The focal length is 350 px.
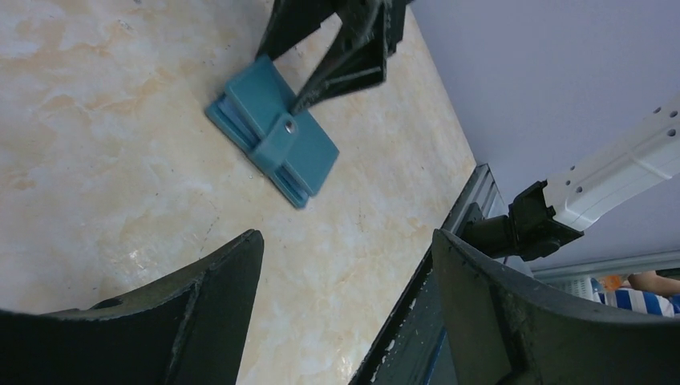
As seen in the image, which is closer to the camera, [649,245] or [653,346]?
[653,346]

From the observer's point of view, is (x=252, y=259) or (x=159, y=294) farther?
(x=252, y=259)

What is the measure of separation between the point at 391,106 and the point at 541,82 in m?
0.411

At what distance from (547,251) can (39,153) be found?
0.519 metres

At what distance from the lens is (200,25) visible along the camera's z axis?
0.836 feet

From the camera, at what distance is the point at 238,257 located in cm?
11.5

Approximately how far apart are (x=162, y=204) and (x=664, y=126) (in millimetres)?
457

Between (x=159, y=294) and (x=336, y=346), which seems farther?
(x=336, y=346)

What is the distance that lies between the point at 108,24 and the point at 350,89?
0.531 feet

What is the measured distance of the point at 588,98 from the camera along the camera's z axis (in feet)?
2.196

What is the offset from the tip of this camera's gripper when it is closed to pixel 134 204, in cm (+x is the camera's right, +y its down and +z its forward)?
(-11.3, -1.3, 3.5)

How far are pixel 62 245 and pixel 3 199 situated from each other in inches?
1.13

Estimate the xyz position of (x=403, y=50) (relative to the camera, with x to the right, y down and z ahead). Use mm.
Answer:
(99, -242, 590)

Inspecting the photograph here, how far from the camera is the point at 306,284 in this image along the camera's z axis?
26.4cm

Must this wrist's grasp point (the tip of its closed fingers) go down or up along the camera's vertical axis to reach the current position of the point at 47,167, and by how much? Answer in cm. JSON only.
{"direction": "up", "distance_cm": 3.1}

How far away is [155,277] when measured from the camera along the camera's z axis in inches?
7.14

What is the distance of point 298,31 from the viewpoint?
0.889ft

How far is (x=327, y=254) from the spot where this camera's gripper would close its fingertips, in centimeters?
14.8

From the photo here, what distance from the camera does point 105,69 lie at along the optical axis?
192 mm

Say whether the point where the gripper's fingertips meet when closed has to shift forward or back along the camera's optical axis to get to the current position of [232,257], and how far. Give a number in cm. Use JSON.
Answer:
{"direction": "back", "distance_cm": 3.9}

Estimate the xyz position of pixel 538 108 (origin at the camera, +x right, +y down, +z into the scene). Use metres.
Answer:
(0.403, -0.176, 0.719)

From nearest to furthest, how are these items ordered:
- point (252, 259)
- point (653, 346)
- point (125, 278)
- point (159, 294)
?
point (653, 346), point (159, 294), point (252, 259), point (125, 278)

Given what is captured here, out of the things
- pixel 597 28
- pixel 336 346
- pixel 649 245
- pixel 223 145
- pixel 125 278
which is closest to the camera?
pixel 125 278

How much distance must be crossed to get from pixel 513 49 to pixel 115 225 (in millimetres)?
763

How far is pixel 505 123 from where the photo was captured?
2.494 feet

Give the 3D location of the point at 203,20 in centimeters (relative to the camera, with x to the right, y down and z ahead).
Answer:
(-10.7, -12.9, 25.8)

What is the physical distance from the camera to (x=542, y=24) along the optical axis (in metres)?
0.661
